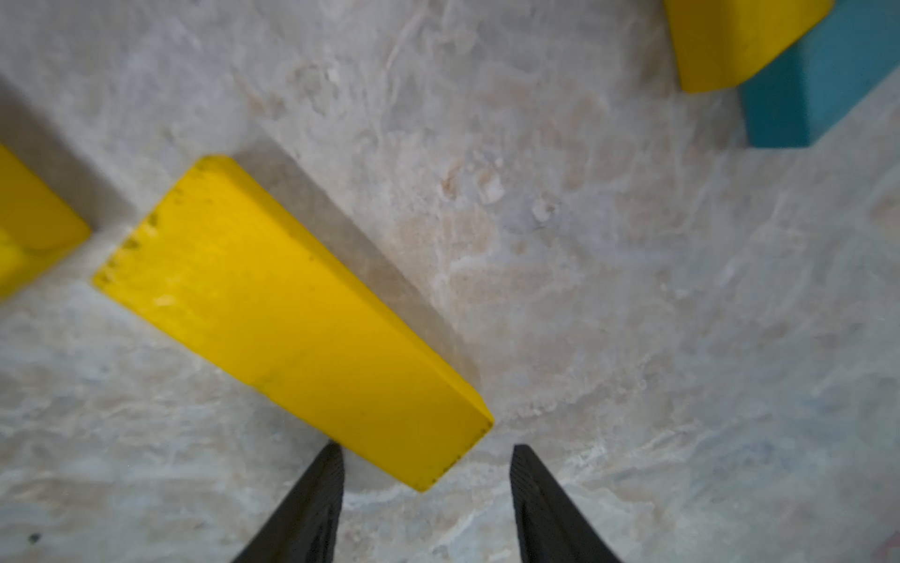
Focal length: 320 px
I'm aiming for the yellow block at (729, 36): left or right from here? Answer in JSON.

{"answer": "right"}

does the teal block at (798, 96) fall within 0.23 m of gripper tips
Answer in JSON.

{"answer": true}

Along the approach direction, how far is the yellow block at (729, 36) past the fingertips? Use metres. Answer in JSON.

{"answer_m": 0.026}

